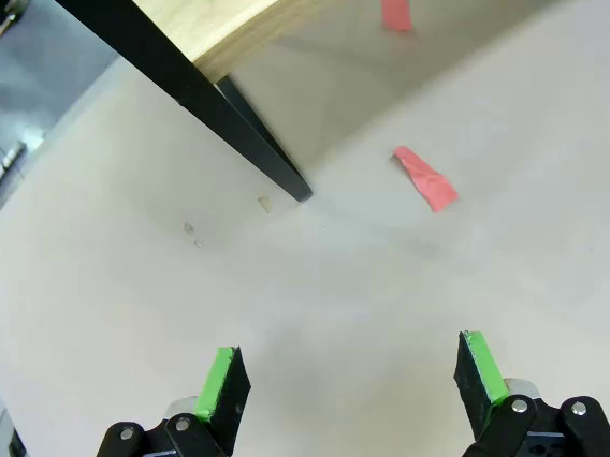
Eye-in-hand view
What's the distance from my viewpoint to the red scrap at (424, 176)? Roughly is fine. ~9 in.
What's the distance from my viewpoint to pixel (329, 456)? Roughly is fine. ~9 in.
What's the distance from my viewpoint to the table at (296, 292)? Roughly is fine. ~10 in.
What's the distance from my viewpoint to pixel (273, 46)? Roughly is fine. ~11 in.
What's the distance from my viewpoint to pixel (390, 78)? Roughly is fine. ~10 in.
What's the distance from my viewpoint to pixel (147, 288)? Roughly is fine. ~11 in.
